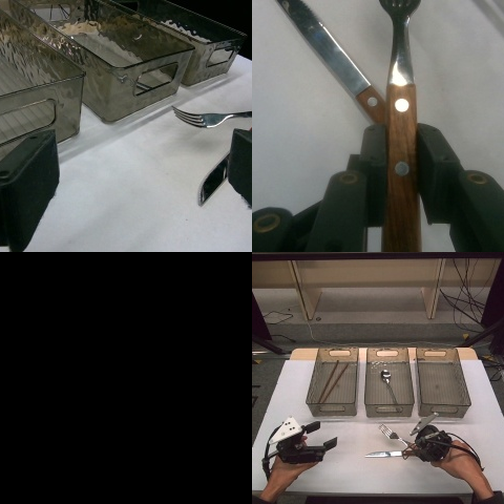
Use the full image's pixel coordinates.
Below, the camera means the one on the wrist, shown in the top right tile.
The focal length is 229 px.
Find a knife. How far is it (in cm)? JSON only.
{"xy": [331, 49], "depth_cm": 15.3}
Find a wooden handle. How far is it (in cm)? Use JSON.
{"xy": [401, 157], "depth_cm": 8.2}
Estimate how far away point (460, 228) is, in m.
0.066
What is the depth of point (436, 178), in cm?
7.1
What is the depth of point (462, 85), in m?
0.154
